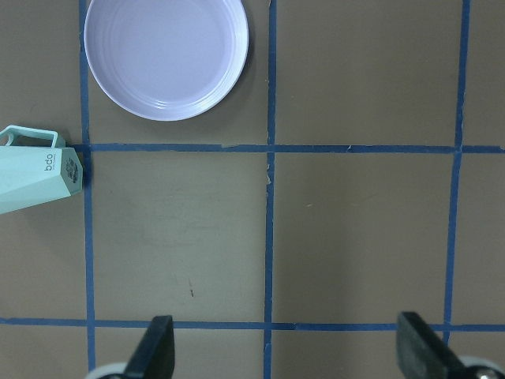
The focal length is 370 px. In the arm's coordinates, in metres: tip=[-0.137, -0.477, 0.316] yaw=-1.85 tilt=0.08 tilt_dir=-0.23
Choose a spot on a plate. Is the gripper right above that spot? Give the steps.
Plate: pixel (167, 58)
Going straight down, the gripper lands at: (267, 225)
Gap right in the image: about -0.122 m
Gap up in the image: about 0.217 m
Image right, in the arm's axes = (cos(yaw), sin(yaw)) = (cos(-1.85), sin(-1.85)) = (-0.276, -0.961)
Image up, in the arm's axes = (-sin(yaw), cos(yaw)) = (0.961, -0.276)
Move = gap right * image right + gap up * image up = -0.122 * (-0.276, -0.961) + 0.217 * (0.961, -0.276) = (0.242, 0.057) m
Goal = tip + move = (-0.137, -0.477) + (0.242, 0.057) = (0.105, -0.420) m
Length of the move = sqrt(0.242^2 + 0.057^2) = 0.249 m
Lined up (within 0.02 m)? 0.249 >= 0.02, so no
